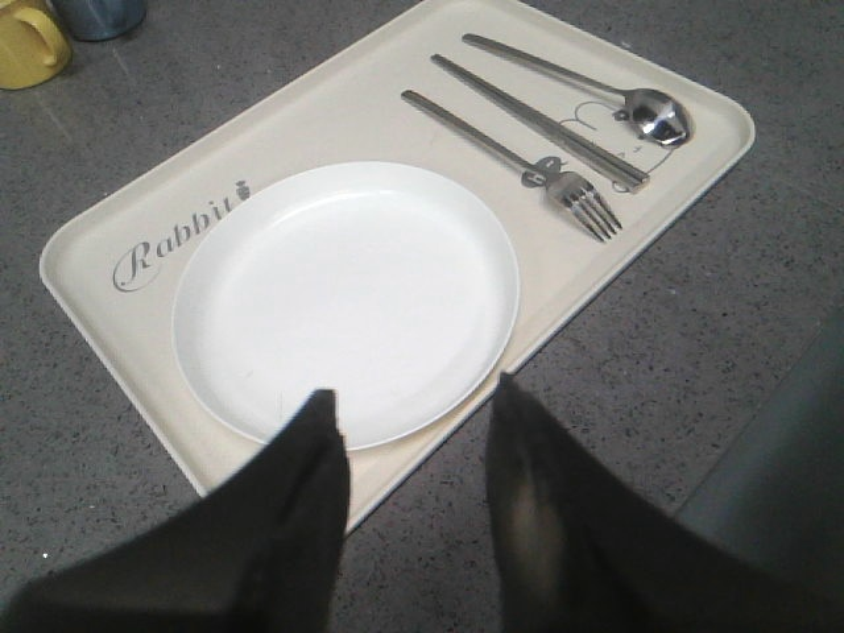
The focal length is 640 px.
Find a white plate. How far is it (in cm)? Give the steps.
Location: (361, 280)
Edge pixels: (174, 305), (517, 305)
Size in the image = 517 - 174 = 343 px
Physical size ~ 18.3 cm
Depth = focal length * physical size / size in the image = 640 * 18.3 / 343 = 34.1 cm
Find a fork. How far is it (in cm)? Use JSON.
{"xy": [570, 190], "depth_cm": 37.2}
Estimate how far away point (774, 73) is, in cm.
43.2
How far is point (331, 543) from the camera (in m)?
0.10
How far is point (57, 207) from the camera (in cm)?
43.3
